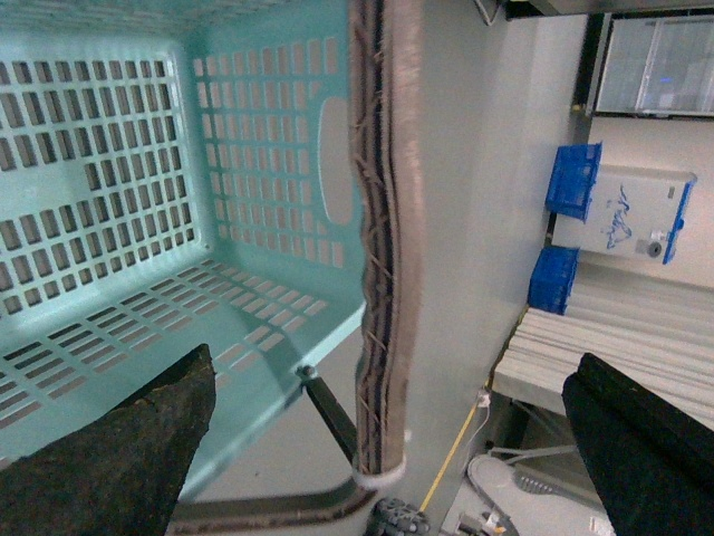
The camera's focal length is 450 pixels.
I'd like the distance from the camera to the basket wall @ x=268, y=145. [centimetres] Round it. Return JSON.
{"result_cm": 36}
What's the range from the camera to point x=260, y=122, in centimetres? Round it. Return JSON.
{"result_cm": 35}
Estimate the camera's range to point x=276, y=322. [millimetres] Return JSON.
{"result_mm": 354}
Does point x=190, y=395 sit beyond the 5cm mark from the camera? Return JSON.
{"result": true}
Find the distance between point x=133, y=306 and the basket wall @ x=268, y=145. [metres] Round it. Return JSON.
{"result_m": 0.17}
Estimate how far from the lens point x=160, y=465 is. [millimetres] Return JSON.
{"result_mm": 77}
